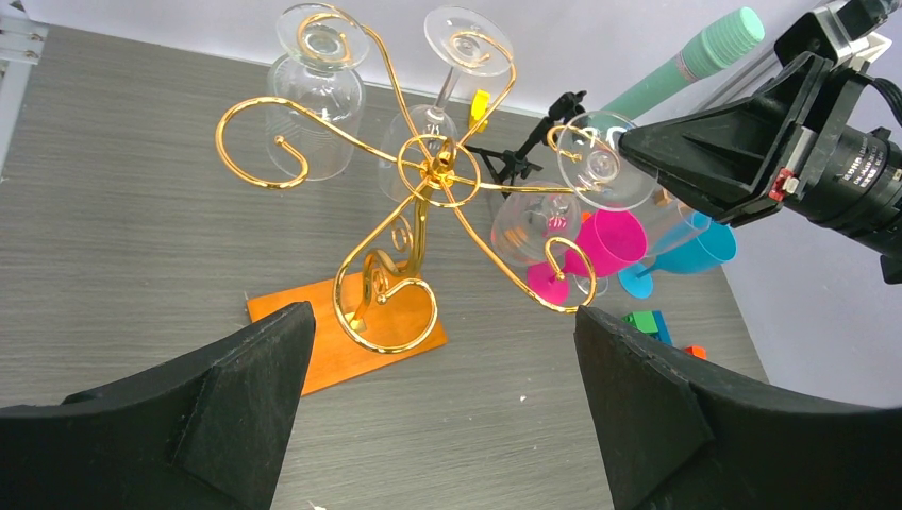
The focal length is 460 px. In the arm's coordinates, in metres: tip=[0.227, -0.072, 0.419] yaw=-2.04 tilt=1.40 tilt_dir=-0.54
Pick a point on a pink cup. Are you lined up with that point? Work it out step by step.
Pink cup: at (602, 247)
Spot straight below the gripper: (300, 451)
Offset right in the image ≈ 0.299 m
Offset up in the image ≈ 0.223 m
Image right, in the arm's axes = (cos(yaw), sin(yaw)) = (cos(-2.04), sin(-2.04)) = (-0.452, -0.892)
Image up, in the arm's axes = (-sin(yaw), cos(yaw)) = (0.892, -0.452)
Move = offset right × image right + offset up × image up = 0.299 × (-0.452, -0.892) + 0.223 × (0.892, -0.452) = (0.064, -0.368) m
Goal = tip + move = (0.227, -0.072) + (0.064, -0.368) = (0.291, -0.440) m
Distance to move = √(0.064² + (-0.368)²) = 0.374 m
Lined up (within 0.02 m)? 0.374 ≥ 0.02, so no
